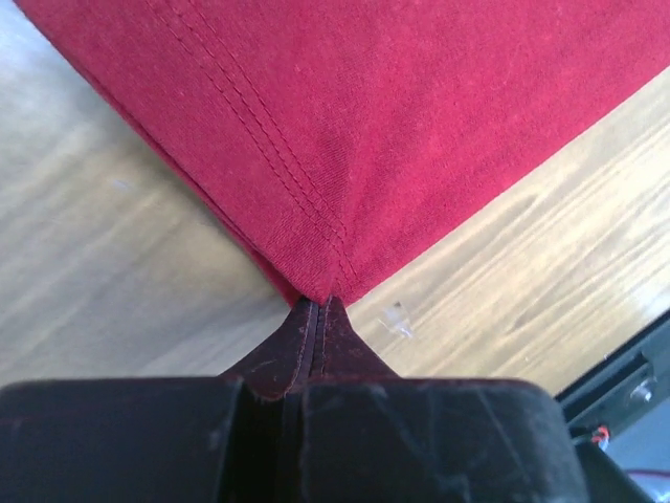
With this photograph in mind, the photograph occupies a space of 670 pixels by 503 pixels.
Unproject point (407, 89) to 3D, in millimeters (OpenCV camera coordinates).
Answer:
(21, -51, 123)

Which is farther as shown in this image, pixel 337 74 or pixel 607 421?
pixel 607 421

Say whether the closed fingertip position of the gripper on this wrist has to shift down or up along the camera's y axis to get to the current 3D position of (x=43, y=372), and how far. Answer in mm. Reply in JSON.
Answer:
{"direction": "down", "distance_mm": 20}

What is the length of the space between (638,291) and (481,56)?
8.04 inches

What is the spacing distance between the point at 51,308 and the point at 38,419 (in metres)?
0.10

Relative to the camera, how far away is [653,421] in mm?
387

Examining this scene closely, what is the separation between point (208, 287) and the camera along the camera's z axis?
13.4cm

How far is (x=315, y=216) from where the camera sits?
13.3 cm

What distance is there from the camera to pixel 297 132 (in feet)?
0.39

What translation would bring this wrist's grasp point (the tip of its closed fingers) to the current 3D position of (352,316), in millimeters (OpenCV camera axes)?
(12, 8, 17)

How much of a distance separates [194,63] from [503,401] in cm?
10.1

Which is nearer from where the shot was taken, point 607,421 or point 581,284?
point 581,284

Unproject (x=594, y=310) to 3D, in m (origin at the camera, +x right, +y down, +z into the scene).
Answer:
(0.152, 0.032, 0.241)

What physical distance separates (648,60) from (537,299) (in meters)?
0.11

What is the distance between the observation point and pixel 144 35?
9.2 centimetres

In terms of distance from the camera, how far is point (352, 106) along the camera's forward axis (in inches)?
4.66

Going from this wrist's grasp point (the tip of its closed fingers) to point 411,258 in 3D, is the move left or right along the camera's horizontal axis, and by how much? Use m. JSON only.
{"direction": "right", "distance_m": 0.034}

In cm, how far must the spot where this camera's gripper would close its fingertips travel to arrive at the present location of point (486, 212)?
7.5

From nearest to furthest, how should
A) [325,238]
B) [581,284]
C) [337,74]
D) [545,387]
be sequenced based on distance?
[337,74] → [325,238] → [581,284] → [545,387]

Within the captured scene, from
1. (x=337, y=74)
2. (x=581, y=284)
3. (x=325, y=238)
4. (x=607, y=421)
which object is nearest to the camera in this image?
(x=337, y=74)

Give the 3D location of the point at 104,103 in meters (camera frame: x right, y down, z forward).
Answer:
(-0.056, -0.037, 0.097)

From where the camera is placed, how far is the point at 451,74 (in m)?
0.13

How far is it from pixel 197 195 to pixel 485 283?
0.13 meters

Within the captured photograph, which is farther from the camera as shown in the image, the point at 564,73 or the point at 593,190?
the point at 593,190

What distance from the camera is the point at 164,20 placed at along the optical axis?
3.65 inches

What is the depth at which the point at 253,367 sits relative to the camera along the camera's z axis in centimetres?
8.2
